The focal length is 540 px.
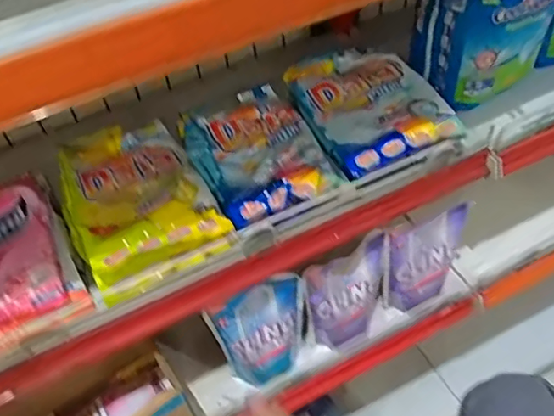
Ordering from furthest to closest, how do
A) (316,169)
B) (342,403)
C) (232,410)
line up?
(342,403)
(232,410)
(316,169)

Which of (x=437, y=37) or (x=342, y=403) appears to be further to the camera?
(x=342, y=403)

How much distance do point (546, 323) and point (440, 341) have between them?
0.272m

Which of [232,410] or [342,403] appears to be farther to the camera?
[342,403]

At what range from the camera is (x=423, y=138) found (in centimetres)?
62.4

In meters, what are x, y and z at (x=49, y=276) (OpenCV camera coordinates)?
(-0.223, 0.067, 0.527)

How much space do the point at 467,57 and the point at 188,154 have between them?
13.86 inches

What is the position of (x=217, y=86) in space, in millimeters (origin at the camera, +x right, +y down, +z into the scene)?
(-93, -191, 850)

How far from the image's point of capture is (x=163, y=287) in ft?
1.876

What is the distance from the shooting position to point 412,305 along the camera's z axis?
0.789m

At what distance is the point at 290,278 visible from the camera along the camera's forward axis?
0.639m

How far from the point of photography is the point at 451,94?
70.2 centimetres

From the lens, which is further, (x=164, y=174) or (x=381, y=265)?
(x=381, y=265)

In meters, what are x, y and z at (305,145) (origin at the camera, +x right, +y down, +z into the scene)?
(0.033, -0.072, 0.627)

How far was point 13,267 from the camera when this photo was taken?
1.767 ft

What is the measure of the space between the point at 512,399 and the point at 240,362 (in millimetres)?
335

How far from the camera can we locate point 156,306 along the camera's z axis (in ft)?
1.903

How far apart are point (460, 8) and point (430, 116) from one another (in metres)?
0.123

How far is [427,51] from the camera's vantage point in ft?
2.269

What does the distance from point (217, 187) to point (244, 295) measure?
134 mm

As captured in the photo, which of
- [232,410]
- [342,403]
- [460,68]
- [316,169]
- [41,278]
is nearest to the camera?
[41,278]

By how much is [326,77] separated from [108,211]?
323mm

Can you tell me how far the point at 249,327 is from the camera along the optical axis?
67.0 centimetres
